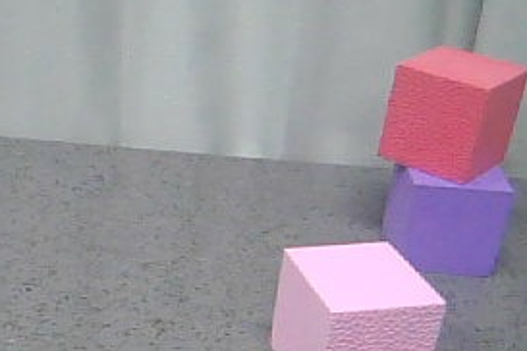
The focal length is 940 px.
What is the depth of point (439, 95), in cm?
56.1
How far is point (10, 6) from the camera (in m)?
0.691
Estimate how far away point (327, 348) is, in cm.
44.8
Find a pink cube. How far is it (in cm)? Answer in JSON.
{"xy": [358, 315], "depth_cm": 44.2}
